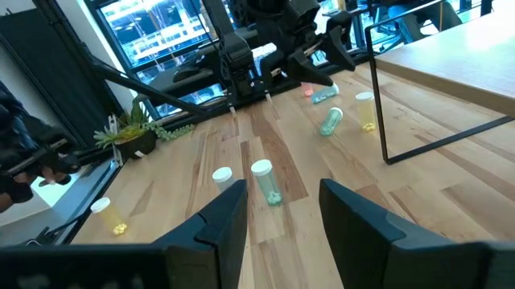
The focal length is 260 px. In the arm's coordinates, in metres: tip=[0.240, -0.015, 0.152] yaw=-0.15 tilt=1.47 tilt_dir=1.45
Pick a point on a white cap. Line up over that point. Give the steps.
White cap: at (261, 167)
Spot straight below the gripper: below the image
Offset right in the image ~ -0.045 m
Offset up in the image ~ 0.196 m
Image right, in the arm's axes = (cos(yaw), sin(yaw)) = (cos(-0.15), sin(-0.15)) = (0.989, -0.149)
Image up, in the arm's axes = (-sin(yaw), cos(yaw)) = (0.149, 0.989)
Move = offset right * image right + offset up * image up = -0.045 * (0.989, -0.149) + 0.196 * (0.149, 0.989) = (-0.015, 0.201) m
New position = tip + move = (0.240, -0.015) + (-0.015, 0.201) = (0.225, 0.186) m
Length of the move = sqrt((-0.015)**2 + 0.201**2) = 0.202 m
Lined up to begin with (within 0.02 m)? 0.202 >= 0.02, so no
